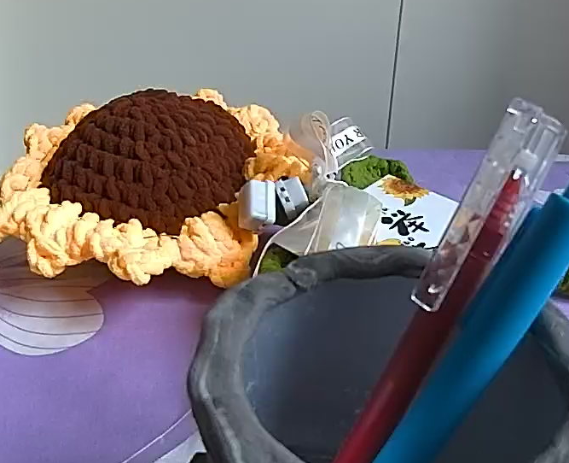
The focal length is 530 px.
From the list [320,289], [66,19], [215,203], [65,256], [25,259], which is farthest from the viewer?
[66,19]

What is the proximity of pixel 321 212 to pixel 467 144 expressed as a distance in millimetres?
577

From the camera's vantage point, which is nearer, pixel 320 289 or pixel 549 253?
pixel 549 253

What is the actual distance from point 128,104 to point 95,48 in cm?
34.7

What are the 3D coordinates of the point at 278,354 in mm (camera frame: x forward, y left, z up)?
(105, 1, -25)

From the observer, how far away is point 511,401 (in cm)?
9.0

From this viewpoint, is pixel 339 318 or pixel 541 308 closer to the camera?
pixel 541 308

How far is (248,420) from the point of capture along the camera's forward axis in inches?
2.73

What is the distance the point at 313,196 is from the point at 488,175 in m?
0.189

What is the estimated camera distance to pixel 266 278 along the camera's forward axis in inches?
4.15

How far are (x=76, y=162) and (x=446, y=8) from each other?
0.547 metres

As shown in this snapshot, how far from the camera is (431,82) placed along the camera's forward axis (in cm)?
68.6

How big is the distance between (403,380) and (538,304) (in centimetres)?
3.0

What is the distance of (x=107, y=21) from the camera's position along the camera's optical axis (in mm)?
569

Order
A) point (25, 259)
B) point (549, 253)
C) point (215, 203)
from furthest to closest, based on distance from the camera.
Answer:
1. point (25, 259)
2. point (215, 203)
3. point (549, 253)

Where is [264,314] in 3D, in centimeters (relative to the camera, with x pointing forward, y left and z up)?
(9.7, 0.4, -1.5)

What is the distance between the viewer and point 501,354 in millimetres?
85

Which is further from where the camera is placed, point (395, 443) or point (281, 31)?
point (281, 31)

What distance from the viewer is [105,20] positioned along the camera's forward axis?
56.8 centimetres

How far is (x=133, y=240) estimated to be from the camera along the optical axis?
0.251 m

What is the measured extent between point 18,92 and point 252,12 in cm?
30.0

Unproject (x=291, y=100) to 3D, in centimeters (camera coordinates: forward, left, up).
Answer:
(66.4, -0.5, 16.9)

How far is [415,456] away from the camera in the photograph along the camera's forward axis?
90 millimetres
